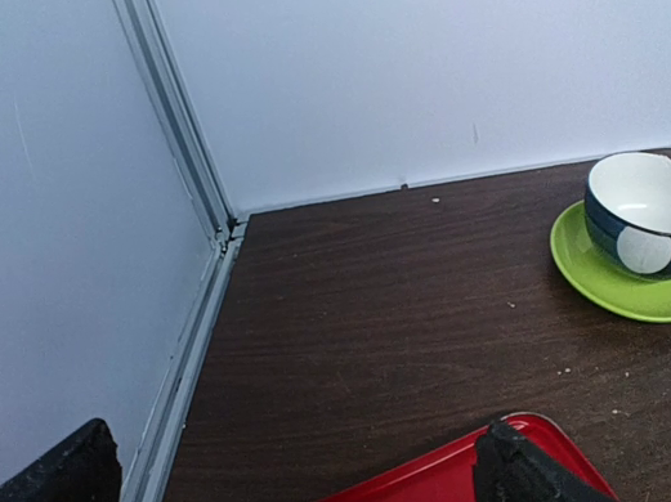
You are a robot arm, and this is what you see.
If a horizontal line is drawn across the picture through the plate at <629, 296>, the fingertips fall below it.
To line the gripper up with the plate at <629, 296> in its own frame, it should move 23.5 centimetres to the right and 5.6 centimetres down.
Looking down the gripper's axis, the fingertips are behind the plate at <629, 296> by 13.7 centimetres.
